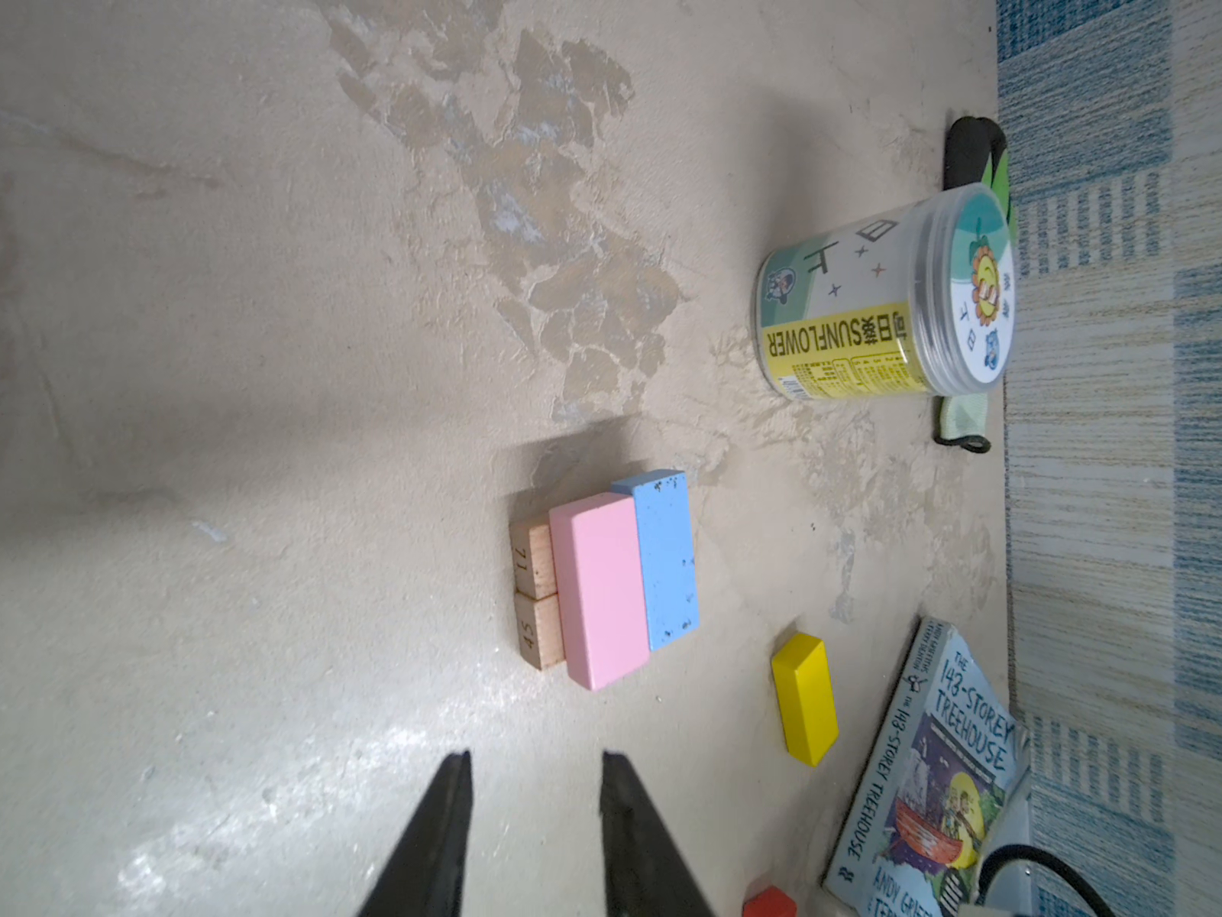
Operator: If the arm carries something sideways from the book to the light blue block at (661, 488), which direction does it move across the picture, left or right?
Robot: left
Operator: After the wrist spins the camera half a turn around its viewing axis, where would the pink block at (594, 526) be relative to the book: left or right?
Robot: right
Operator: If the book were perfectly sharp in this shot, would any blur on the pink block at (594, 526) come from it being behind the focus or in front of the focus?
Robot: in front of the focus
Operator: A robot ignoring depth compares the image sizes of the book and the pink block at (594, 526). Would it underestimate or overestimate the true size of the pink block at (594, 526) relative to the book?
Robot: overestimate
